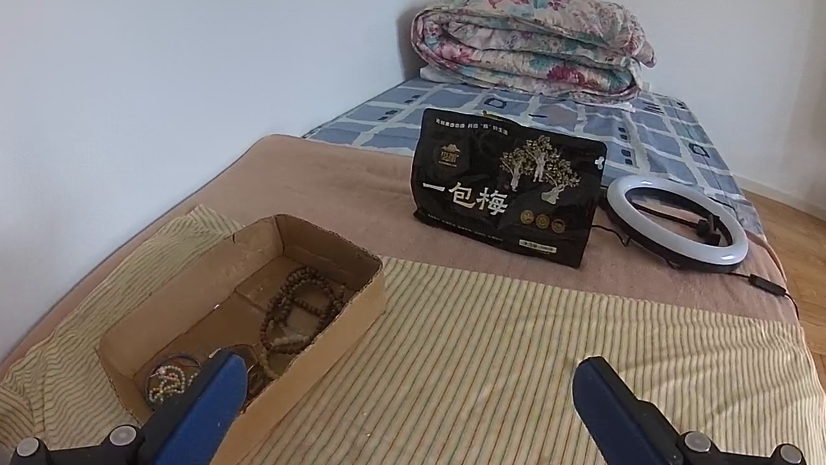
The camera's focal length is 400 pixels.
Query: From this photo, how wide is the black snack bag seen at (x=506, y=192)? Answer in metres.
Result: 0.150 metres
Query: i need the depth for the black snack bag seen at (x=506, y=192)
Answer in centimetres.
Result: About 46.0 centimetres from the camera.
